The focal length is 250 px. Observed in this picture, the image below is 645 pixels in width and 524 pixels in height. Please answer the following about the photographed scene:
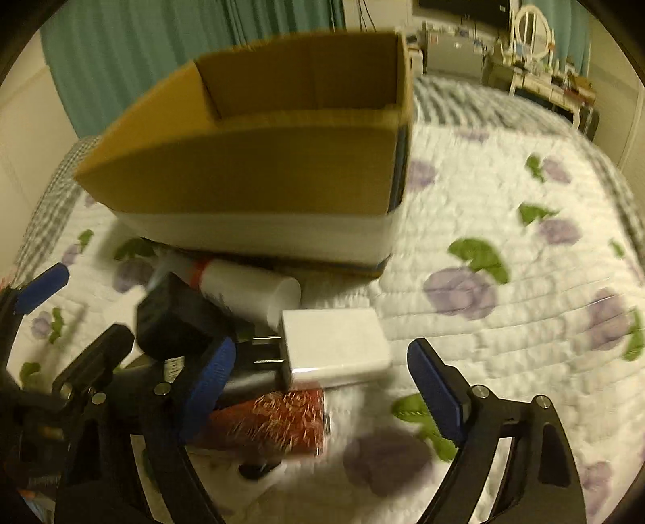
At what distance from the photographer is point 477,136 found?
0.214 m

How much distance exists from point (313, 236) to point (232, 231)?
46 millimetres

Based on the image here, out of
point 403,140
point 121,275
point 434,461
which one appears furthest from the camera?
point 121,275

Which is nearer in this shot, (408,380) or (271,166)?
(271,166)

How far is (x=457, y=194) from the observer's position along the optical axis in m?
0.180

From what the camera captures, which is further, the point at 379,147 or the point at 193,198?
the point at 193,198

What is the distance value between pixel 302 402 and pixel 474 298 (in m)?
0.117

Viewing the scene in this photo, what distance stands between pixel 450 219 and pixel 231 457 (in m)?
0.205

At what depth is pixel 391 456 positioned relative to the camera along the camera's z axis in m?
0.099

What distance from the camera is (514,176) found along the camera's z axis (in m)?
0.182

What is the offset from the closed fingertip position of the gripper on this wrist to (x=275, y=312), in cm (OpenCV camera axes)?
(-2.9, -1.3, 1.2)

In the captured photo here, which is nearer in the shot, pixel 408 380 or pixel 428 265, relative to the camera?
pixel 408 380

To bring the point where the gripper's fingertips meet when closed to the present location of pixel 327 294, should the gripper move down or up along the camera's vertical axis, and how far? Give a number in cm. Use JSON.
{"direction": "up", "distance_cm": 2.1}

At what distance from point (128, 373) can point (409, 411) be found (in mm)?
157

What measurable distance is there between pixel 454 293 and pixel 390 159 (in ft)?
0.341

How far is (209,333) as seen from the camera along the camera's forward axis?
0.127 meters

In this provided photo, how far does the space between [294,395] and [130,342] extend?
8.9cm

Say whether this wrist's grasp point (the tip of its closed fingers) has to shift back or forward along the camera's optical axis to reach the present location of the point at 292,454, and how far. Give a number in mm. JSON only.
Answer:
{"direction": "back", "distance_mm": 48}

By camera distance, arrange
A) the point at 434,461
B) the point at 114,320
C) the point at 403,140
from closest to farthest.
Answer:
the point at 403,140 < the point at 434,461 < the point at 114,320

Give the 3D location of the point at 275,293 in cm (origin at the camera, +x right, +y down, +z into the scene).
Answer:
(-2.7, 1.3, 14.2)

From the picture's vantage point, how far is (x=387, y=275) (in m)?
0.158

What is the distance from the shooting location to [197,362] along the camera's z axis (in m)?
0.082

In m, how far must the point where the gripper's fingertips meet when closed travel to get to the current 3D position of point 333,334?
0.014

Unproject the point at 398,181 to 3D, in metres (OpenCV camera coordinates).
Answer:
(0.027, -0.032, 0.081)

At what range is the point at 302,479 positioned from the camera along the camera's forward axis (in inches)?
3.91

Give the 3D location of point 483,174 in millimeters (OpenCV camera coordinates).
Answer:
(153, -91, 187)

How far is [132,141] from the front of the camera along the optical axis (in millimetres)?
147
